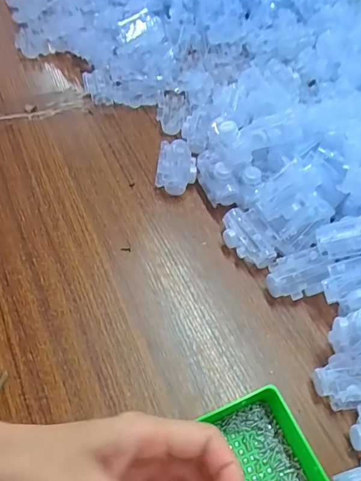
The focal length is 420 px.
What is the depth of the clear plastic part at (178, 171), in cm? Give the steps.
Edges: (176, 139), (176, 196)
Actual span: about 6.8 cm
Span in the image = 196 - 139 = 57 px
Depth = focal length * actual span / span in the image = 420 * 6.8 / 57 = 50.1 cm
